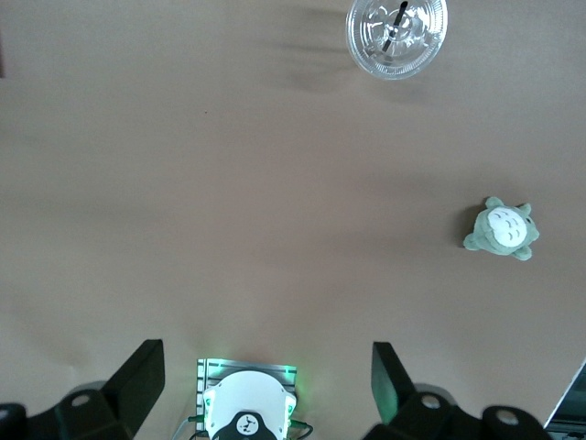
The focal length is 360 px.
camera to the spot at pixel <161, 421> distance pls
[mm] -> About 735 millimetres.
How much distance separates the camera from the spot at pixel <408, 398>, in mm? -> Around 110 millimetres.
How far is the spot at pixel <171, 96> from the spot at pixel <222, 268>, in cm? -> They're about 27.9 centimetres apart.
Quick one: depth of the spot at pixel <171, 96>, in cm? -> 49.6 centimetres or so.
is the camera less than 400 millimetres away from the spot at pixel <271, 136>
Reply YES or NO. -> NO.
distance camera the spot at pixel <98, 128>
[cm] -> 51.1 centimetres, roughly.
